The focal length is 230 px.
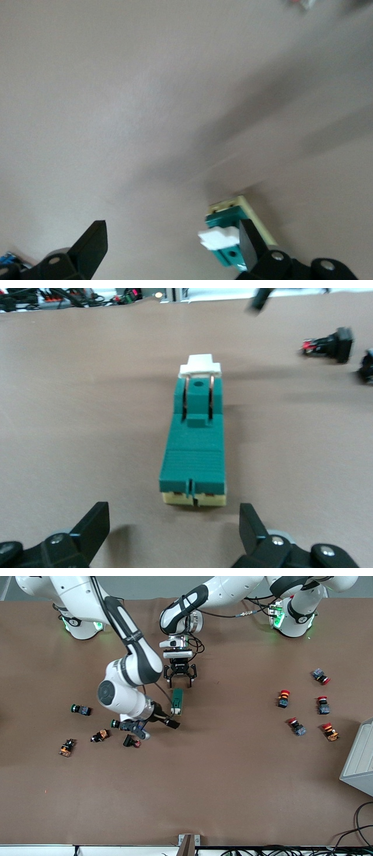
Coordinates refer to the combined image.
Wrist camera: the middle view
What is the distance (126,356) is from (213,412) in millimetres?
242

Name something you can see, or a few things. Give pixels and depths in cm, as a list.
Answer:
- switch (196, 448): 16.0 cm

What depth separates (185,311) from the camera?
54.9 cm

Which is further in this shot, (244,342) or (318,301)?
(318,301)

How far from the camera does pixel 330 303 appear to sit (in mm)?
532

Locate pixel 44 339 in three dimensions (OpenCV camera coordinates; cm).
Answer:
(-29.4, -18.6, 45.7)

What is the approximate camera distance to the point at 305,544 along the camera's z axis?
136mm

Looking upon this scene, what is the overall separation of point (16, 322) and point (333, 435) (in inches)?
28.81

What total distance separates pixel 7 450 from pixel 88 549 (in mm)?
159

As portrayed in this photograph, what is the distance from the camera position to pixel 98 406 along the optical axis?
0.862 feet

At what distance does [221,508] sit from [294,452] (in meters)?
0.084

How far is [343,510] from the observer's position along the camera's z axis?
151 millimetres

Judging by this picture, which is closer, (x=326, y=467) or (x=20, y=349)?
(x=326, y=467)

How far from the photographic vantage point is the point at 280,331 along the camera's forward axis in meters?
0.412

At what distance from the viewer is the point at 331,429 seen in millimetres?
211

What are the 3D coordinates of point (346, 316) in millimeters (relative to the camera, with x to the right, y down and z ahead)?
(319, -230, 452)

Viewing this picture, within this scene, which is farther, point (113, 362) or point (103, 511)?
point (113, 362)

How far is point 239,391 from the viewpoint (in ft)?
0.878
